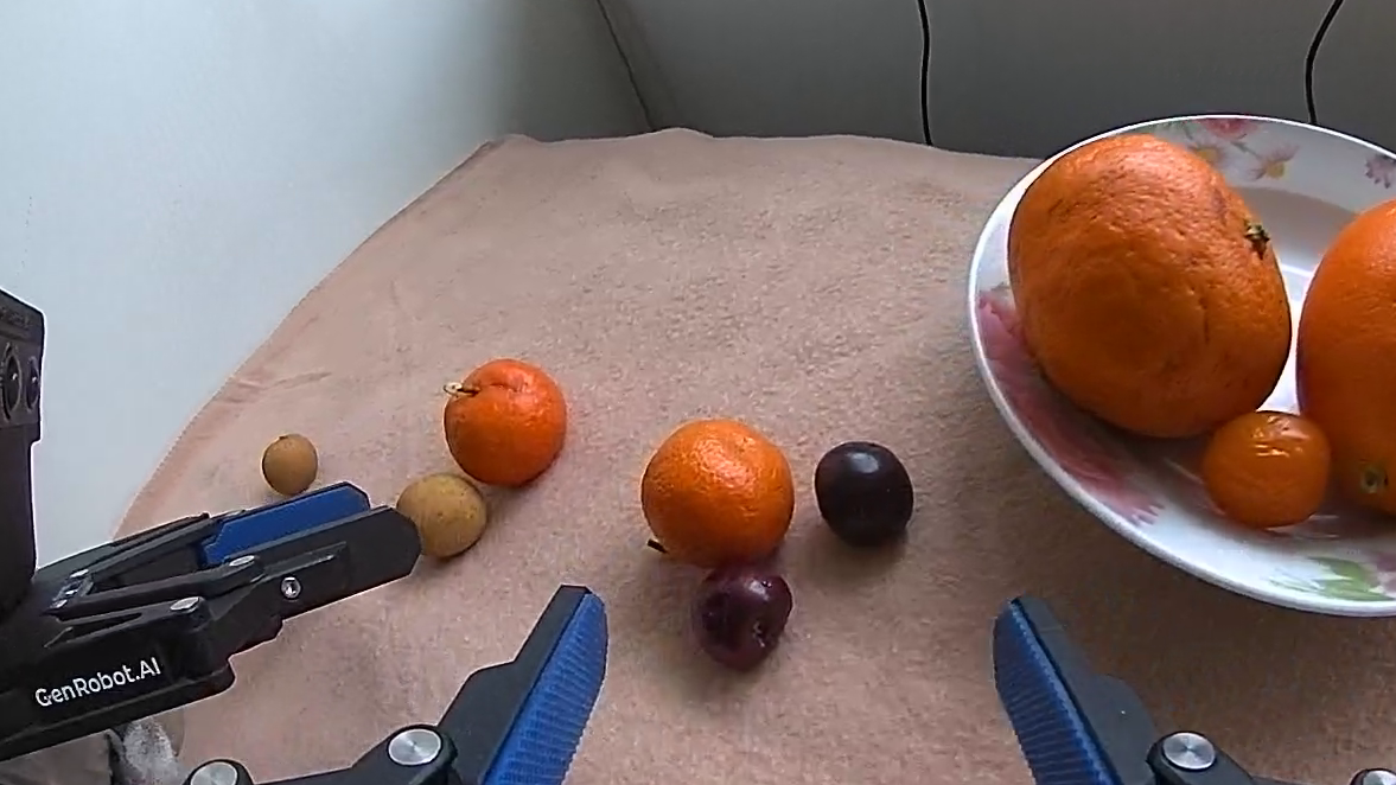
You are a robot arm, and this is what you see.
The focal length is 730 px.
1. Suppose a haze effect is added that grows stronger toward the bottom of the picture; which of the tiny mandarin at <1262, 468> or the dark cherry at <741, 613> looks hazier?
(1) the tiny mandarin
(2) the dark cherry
(2) the dark cherry
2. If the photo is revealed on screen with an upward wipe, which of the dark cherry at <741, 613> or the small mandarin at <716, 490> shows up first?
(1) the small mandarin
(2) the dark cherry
(2) the dark cherry
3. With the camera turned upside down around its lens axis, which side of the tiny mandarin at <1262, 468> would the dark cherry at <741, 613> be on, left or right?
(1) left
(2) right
(2) right
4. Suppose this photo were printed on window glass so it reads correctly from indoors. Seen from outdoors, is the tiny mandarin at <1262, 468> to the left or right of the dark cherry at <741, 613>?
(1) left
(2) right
(1) left
